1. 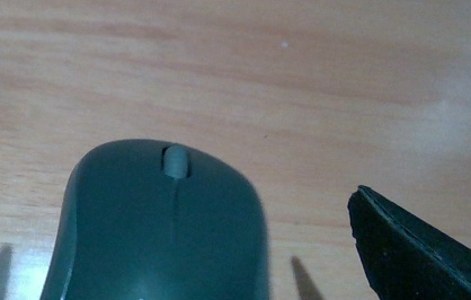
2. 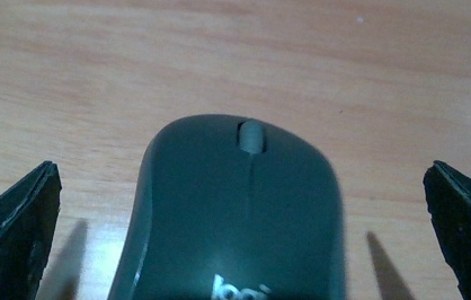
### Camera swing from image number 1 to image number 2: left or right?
Left

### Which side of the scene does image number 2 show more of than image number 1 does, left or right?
Left

